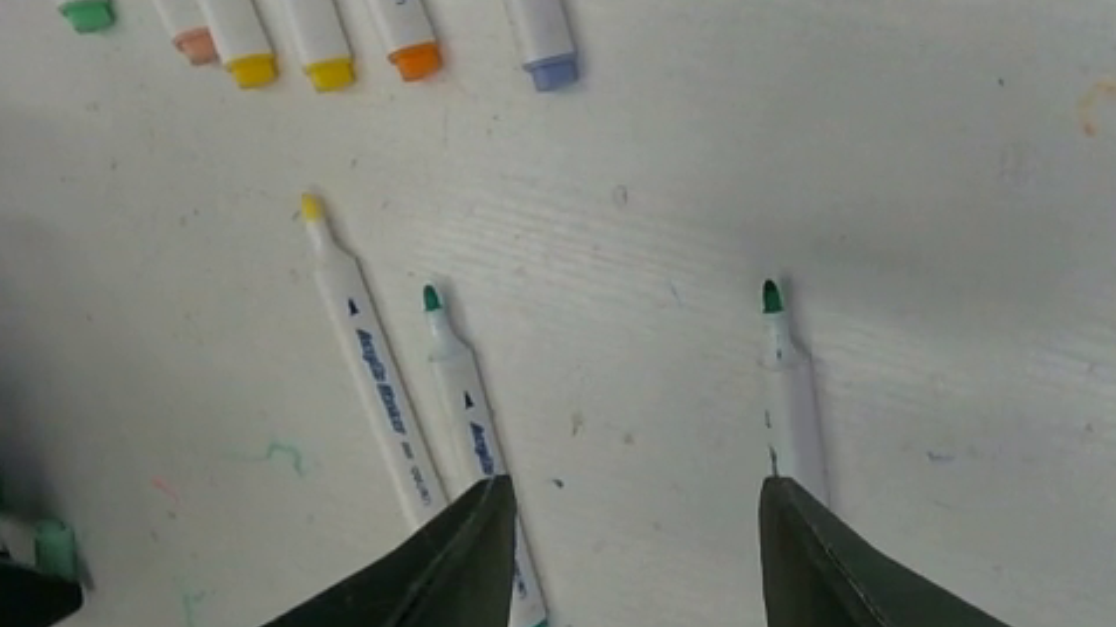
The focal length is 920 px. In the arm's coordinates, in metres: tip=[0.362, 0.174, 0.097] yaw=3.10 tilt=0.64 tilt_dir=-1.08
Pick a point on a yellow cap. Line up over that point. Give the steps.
Yellow cap: pixel (331, 73)
Where the gripper would land: (760, 307)
Gap right in the picture ≈ -0.114 m
Gap up in the picture ≈ 0.052 m
Picture right, in the arm's axes = (cos(yaw), sin(yaw)) = (cos(3.10), sin(3.10)) = (-0.999, 0.042)
Picture up, in the arm's axes = (-sin(yaw), cos(yaw)) = (-0.042, -0.999)
Move = gap right × picture right + gap up × picture up = -0.114 × (-0.999, 0.042) + 0.052 × (-0.042, -0.999) = (0.112, -0.057) m
Target = tip + move = (0.362, 0.174) + (0.112, -0.057) = (0.474, 0.117) m
Length of the move = √(0.112² + (-0.057)²) = 0.126 m
Lined up already (within 0.02 m)? 0.126 ≥ 0.02, so no
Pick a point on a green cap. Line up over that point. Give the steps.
Green cap: pixel (92, 15)
Where the gripper would land: (760, 307)
Gap right in the picture ≈ -0.195 m
Gap up in the picture ≈ 0.068 m
Picture right, in the arm's axes = (cos(yaw), sin(yaw)) = (cos(3.10), sin(3.10)) = (-0.999, 0.042)
Picture up, in the arm's axes = (-sin(yaw), cos(yaw)) = (-0.042, -0.999)
Move = gap right × picture right + gap up × picture up = -0.195 × (-0.999, 0.042) + 0.068 × (-0.042, -0.999) = (0.192, -0.076) m
Target = tip + move = (0.362, 0.174) + (0.192, -0.076) = (0.554, 0.098) m
Length of the move = √(0.192² + (-0.076)²) = 0.206 m
Lined up already (within 0.02 m)? 0.206 ≥ 0.02, so no
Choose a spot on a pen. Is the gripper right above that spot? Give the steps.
Pen: pixel (450, 359)
Where the gripper would land: (760, 307)
Gap right in the picture ≈ -0.083 m
Gap up in the picture ≈ -0.022 m
Picture right, in the arm's axes = (cos(yaw), sin(yaw)) = (cos(3.10), sin(3.10)) = (-0.999, 0.042)
Picture up, in the arm's axes = (-sin(yaw), cos(yaw)) = (-0.042, -0.999)
Move = gap right × picture right + gap up × picture up = -0.083 × (-0.999, 0.042) + (-0.022) × (-0.042, -0.999) = (0.084, 0.018) m
Target = tip + move = (0.362, 0.174) + (0.084, 0.018) = (0.446, 0.192) m
Length of the move = √(0.084² + 0.018²) = 0.086 m
Lined up (within 0.02 m)? 0.086 ≥ 0.02, so no
